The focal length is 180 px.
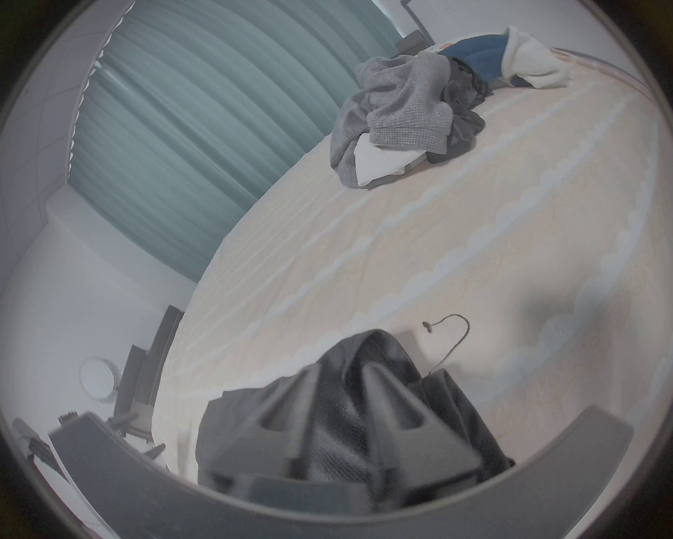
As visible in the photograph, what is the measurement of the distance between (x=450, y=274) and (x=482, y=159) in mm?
135

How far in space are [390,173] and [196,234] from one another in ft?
6.927

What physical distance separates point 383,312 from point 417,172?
0.554 ft

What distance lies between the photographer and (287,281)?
0.241m

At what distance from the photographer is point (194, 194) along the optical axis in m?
1.324

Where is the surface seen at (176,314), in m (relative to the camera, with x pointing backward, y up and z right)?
(-1.783, -0.561, -1.988)

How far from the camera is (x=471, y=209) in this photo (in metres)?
0.119

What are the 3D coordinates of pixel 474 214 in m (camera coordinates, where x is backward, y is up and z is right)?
(-0.115, 0.042, 0.106)

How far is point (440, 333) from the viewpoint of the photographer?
94mm

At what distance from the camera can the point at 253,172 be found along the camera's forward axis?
1291mm

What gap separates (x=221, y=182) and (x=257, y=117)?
62.0cm

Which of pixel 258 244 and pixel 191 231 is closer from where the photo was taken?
pixel 258 244

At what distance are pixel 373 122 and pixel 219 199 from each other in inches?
67.54

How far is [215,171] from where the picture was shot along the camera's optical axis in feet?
4.029

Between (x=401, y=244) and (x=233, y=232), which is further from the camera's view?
(x=233, y=232)

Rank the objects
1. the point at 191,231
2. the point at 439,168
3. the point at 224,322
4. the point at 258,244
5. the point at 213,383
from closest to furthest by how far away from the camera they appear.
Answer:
the point at 439,168 < the point at 213,383 < the point at 224,322 < the point at 258,244 < the point at 191,231

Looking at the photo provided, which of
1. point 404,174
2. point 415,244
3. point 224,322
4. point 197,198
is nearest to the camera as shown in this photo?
point 415,244

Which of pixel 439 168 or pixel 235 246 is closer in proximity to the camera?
pixel 439 168

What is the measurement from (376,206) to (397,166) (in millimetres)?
53

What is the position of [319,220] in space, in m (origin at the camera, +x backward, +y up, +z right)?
(-0.281, 0.078, -0.027)

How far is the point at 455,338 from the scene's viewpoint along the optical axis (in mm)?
87

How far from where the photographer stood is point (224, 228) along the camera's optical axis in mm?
1613

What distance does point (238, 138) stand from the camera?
108.4cm
